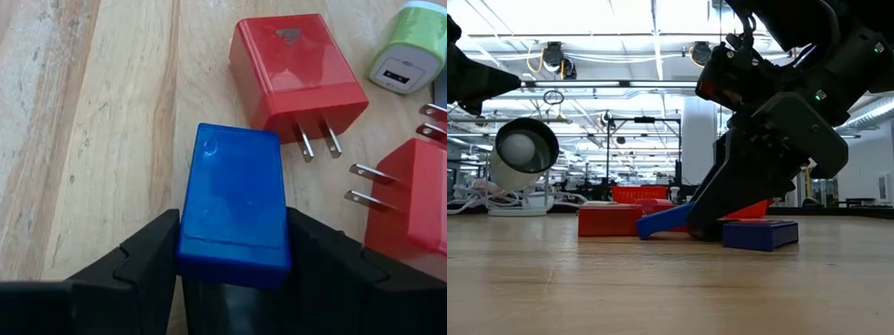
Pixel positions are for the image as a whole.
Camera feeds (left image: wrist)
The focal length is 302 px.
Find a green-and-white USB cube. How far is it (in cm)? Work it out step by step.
Pixel: (411, 58)
Edge pixels: (388, 34), (444, 62)
Size in pixels = sqrt((444 - 388)**2 + (62 - 34)**2) = 63 px
True size ~ 2.8 cm
Depth = focal length * true size / size in pixels = 302 * 2.8 / 63 = 13.4 cm
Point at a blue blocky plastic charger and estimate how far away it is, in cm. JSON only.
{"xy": [235, 199], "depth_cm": 9.7}
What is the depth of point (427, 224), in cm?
10.1
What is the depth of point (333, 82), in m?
0.125
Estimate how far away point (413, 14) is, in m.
0.145
